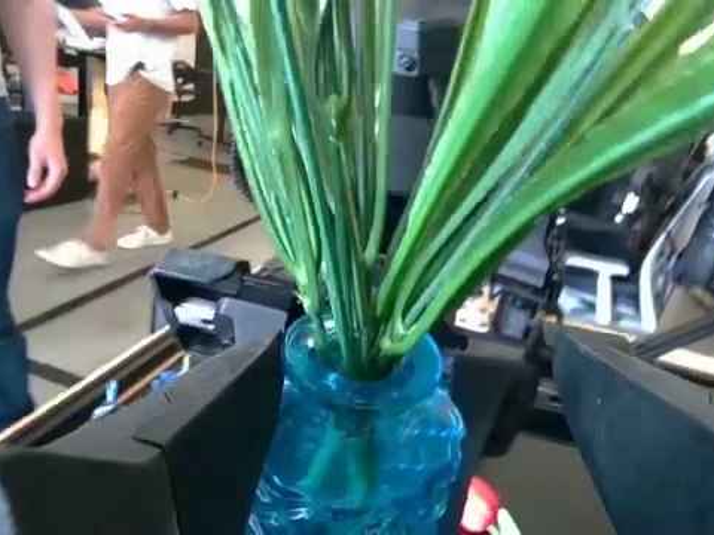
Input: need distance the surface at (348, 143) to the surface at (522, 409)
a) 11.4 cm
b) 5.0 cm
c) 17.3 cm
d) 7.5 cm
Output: a
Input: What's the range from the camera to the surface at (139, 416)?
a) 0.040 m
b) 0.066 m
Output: b
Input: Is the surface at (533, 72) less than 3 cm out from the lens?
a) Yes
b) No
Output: b
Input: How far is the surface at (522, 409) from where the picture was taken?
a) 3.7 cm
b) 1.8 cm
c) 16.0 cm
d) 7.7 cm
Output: c
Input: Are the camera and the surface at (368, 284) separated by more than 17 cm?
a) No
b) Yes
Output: a
